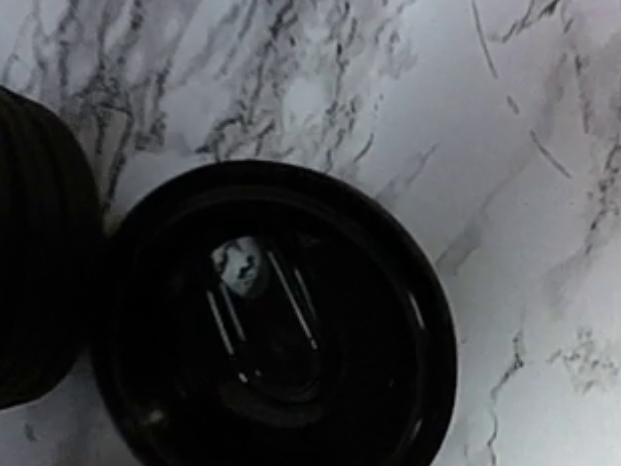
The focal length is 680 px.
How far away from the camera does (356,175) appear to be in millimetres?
168

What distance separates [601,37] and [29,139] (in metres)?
0.136

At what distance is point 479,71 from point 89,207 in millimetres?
103

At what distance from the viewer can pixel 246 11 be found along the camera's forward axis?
176mm

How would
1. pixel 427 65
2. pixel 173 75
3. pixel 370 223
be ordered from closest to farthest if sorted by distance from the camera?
pixel 370 223 → pixel 427 65 → pixel 173 75

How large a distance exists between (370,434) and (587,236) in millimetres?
70

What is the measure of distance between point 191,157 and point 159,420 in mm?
69

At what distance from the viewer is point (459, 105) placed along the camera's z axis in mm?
159

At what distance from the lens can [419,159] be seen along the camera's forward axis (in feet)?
0.533

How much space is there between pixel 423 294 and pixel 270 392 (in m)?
0.052

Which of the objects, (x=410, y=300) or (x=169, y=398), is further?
(x=169, y=398)

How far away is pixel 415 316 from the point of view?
142 millimetres

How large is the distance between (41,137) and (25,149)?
0.015 m

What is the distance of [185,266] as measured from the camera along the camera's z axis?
0.169m

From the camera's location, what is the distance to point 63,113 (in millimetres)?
196

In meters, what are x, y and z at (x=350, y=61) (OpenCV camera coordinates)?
(0.010, -0.043, 0.167)

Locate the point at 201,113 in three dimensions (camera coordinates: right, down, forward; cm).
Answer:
(-3.0, -3.2, 18.1)

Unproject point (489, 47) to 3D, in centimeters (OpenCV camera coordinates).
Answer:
(4.3, -4.5, 15.6)

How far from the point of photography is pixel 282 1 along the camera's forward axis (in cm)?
17.2

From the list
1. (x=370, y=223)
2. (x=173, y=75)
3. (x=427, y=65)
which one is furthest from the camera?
(x=173, y=75)

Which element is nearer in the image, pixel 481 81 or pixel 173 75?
pixel 481 81

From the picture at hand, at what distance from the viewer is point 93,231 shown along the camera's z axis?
0.546 ft

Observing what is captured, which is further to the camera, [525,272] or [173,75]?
[173,75]
